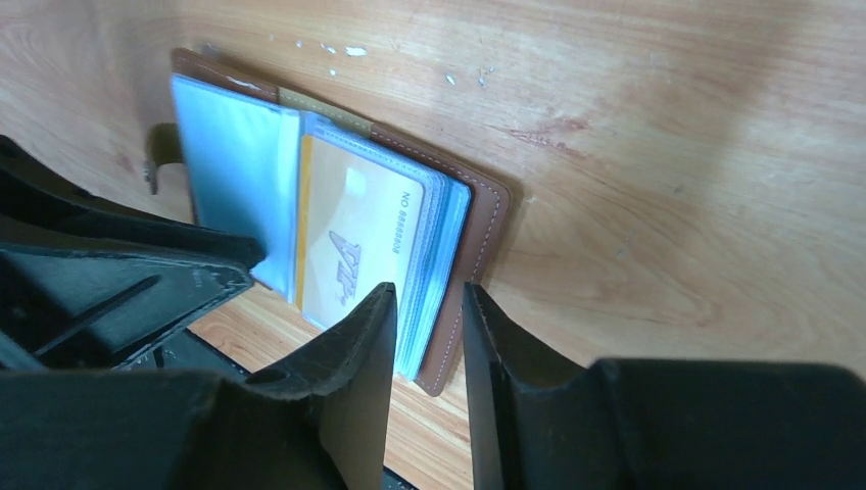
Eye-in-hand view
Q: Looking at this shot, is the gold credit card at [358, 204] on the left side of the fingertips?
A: yes
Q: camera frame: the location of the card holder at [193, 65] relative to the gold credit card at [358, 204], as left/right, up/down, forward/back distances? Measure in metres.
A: left: 0.077; up: 0.063; forward: 0.027
